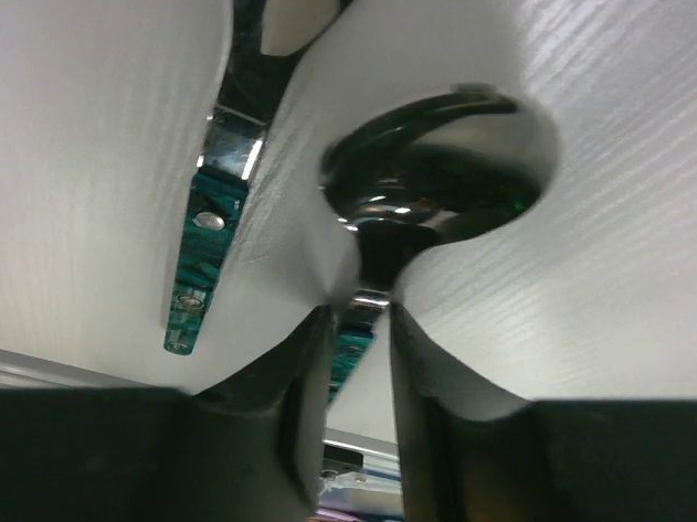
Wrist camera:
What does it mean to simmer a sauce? Cook it gently just below boiling.
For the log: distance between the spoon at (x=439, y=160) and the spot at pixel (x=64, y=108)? About 7.9 cm.
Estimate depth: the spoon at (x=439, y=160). The camera is 8.9 cm from the spoon at (x=439, y=160).
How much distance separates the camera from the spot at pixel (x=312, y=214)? I'd say 10.8 cm.
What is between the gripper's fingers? A shiny metal spoon is between the gripper's fingers.
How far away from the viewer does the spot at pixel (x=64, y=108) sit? 9.0 cm, roughly.
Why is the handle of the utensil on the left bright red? It isn't red; it's green.
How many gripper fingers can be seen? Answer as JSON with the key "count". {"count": 2}
